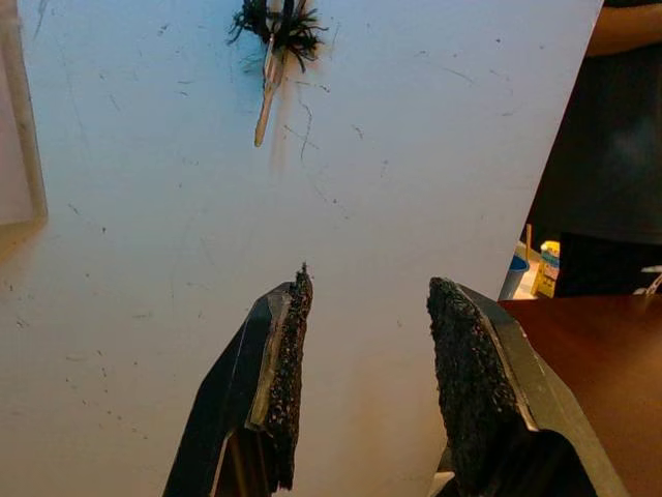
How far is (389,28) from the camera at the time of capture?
211 mm

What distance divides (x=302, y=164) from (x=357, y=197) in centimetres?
3.6

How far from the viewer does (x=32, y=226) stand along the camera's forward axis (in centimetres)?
19.7

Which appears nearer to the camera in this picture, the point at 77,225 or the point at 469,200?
the point at 77,225

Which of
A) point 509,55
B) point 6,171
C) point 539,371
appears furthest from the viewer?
point 509,55

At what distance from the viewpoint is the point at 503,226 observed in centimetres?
26.5

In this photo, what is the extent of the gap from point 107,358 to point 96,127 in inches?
4.78

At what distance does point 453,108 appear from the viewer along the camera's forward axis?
0.765ft

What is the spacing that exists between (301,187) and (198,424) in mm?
166

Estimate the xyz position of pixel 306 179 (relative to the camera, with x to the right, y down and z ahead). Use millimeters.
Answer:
(-13, -34, 224)

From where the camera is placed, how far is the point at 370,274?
25.1 centimetres

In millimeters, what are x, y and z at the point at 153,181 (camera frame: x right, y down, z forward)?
(-87, -30, 205)

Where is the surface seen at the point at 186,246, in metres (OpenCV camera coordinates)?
(-0.076, 0.002, 0.219)

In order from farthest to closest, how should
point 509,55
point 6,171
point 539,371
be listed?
1. point 509,55
2. point 6,171
3. point 539,371

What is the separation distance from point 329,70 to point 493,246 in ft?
0.488

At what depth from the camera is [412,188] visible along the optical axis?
24.2cm

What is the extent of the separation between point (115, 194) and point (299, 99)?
10.1cm

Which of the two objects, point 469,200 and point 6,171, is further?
point 469,200

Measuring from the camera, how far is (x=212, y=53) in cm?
19.4

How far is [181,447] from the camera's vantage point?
0.067 m

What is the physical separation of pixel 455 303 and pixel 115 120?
175 mm

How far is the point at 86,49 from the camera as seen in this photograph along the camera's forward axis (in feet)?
0.597
